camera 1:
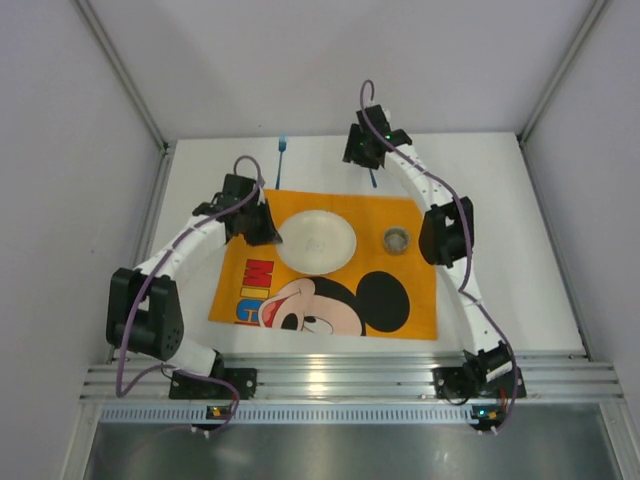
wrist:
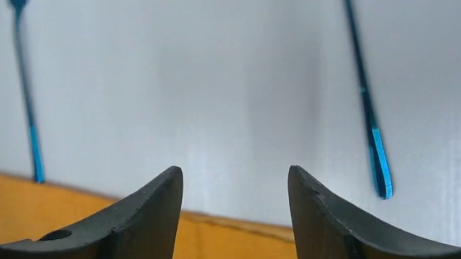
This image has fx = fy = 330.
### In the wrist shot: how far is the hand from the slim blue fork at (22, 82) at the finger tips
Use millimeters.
The slim blue fork at (22, 82) sits 245 mm from the gripper's fingertips.

